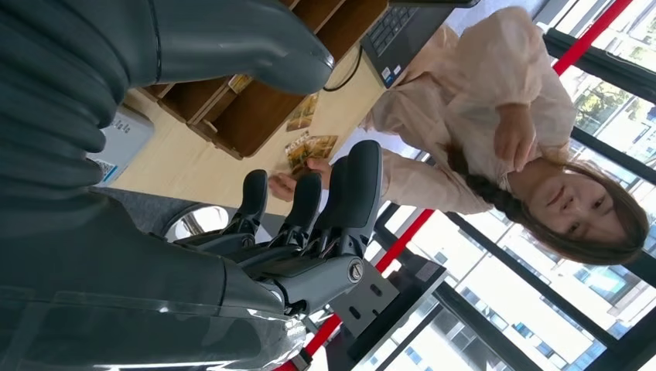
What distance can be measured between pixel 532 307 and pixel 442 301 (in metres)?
0.765

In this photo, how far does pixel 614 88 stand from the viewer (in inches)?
120.28

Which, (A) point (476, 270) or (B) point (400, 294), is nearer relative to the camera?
(B) point (400, 294)

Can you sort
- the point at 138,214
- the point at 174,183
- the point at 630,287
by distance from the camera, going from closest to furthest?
the point at 174,183
the point at 138,214
the point at 630,287

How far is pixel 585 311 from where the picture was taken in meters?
2.781

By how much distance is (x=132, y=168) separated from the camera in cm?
36.9

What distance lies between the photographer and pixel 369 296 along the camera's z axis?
108.7 centimetres

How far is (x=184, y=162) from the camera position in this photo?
0.418m

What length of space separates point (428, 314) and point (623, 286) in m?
1.604

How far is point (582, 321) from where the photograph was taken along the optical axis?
108.10 inches

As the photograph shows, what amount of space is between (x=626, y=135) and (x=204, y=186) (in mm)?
3800

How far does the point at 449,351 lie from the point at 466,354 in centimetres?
14.7

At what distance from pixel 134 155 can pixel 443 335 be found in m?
3.372

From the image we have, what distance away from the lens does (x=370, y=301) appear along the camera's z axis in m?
1.079

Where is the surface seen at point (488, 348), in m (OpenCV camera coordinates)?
(1.436, 1.423, 2.946)

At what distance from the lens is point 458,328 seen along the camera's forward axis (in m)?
3.084

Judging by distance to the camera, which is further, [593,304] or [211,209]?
[593,304]

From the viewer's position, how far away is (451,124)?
0.853 metres

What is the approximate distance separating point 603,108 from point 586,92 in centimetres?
21.2

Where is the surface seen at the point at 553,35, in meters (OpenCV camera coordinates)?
(2.193, -1.502, 3.199)

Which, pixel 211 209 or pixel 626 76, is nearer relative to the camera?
pixel 211 209

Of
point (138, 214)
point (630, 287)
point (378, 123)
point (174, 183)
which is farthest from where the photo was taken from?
point (630, 287)

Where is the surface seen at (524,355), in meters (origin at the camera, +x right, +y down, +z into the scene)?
(1.682, 1.425, 2.822)
